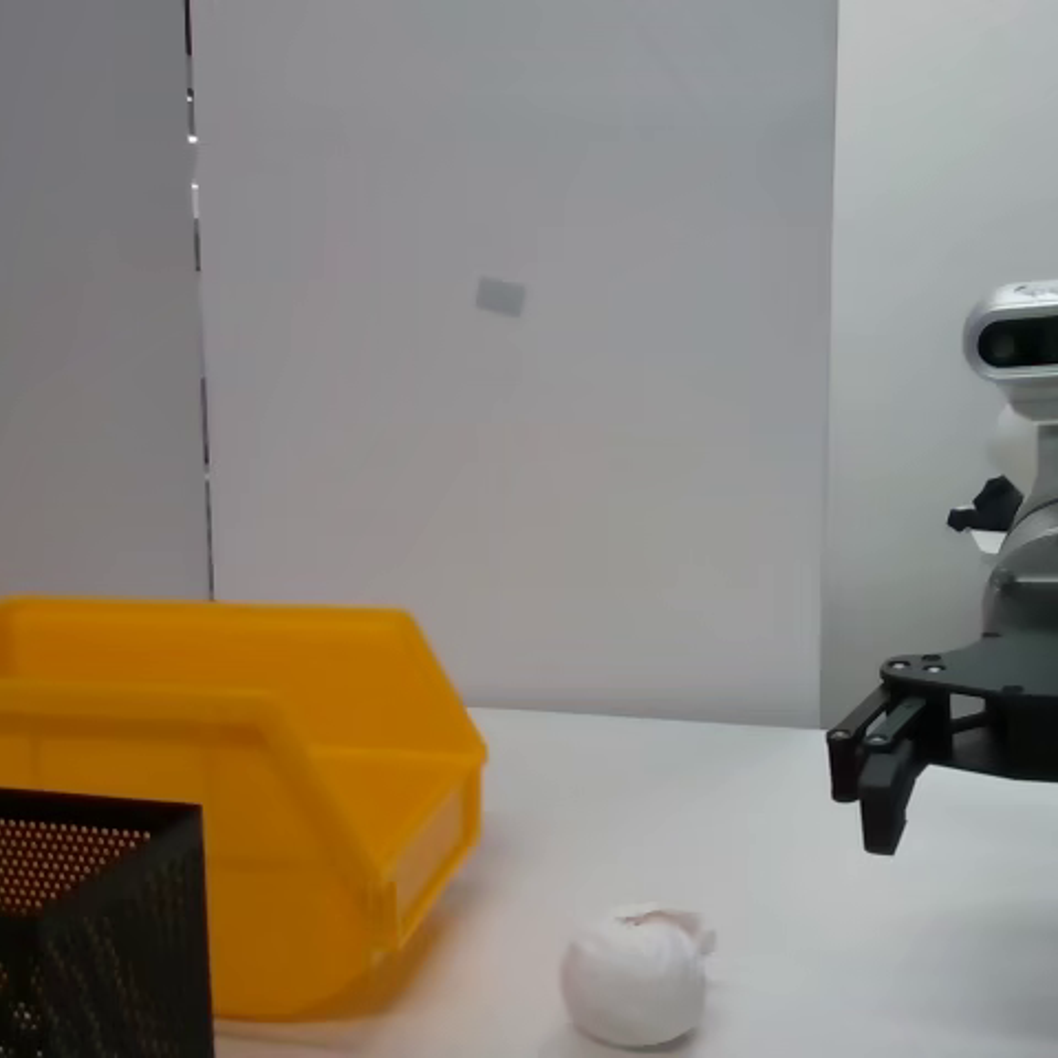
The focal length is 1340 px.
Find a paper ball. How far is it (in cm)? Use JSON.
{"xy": [638, 975], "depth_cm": 44.8}
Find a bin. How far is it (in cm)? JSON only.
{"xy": [234, 772], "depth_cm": 44.1}
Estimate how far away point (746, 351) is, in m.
0.830
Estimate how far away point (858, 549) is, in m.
2.607
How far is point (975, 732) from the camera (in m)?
0.416
